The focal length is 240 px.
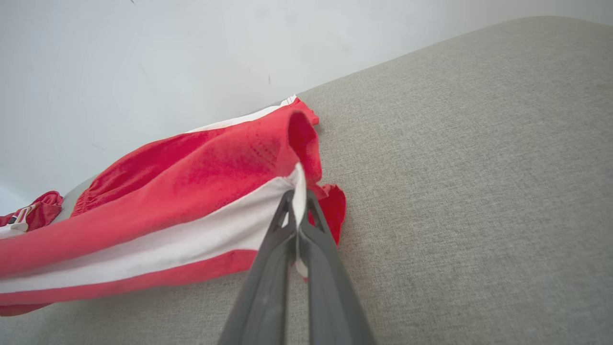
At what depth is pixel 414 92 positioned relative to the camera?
0.25 metres

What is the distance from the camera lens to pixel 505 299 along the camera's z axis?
112 mm

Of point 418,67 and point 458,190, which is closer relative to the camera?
point 458,190

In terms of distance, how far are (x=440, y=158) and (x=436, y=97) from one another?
3.53 inches

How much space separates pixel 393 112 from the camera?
239mm

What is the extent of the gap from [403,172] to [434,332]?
11.0 centimetres

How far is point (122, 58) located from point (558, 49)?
761 mm

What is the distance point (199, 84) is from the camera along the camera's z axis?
55.5cm

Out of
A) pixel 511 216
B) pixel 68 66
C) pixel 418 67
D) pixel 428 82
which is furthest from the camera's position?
pixel 68 66

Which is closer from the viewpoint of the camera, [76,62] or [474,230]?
[474,230]

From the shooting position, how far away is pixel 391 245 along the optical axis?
15.0 cm

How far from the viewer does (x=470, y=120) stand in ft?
0.64

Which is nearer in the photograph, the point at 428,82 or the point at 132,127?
the point at 428,82

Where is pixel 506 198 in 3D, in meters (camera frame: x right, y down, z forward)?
(0.124, 0.005, 0.143)

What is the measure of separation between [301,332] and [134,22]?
2.167 ft

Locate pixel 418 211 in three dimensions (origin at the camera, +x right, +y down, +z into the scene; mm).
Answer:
(74, 14, 158)

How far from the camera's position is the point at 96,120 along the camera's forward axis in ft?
2.06

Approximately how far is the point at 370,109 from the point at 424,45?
0.35 m

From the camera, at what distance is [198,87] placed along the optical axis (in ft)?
1.84

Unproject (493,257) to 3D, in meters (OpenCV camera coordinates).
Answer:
(0.102, 0.036, 0.126)

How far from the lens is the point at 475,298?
0.383ft

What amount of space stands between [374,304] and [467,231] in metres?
0.07

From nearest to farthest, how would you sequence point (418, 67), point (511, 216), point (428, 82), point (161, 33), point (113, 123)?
point (511, 216) → point (428, 82) → point (418, 67) → point (161, 33) → point (113, 123)
